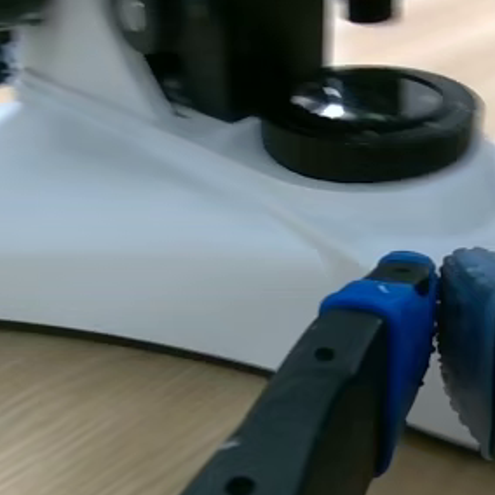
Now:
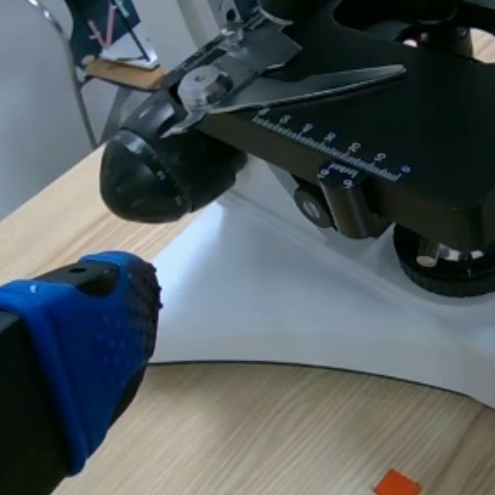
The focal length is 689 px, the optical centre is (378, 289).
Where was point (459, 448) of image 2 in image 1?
hidden
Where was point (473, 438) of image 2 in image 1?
hidden
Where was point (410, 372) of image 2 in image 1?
[249, 331]
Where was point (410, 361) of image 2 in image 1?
[252, 306]
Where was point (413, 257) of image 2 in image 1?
[283, 119]
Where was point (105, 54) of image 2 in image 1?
out of view
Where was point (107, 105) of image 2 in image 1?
out of view
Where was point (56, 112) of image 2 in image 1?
out of view
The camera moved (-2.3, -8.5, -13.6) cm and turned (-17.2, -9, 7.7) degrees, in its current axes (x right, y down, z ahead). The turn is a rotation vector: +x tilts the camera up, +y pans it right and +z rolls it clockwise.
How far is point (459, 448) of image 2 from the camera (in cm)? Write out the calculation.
Match in image 1: hidden, so can't triangulate
Depth ≈ 33.6 cm
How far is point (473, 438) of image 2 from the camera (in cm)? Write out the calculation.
Match in image 1: hidden, so can't triangulate
Depth ≈ 33.7 cm
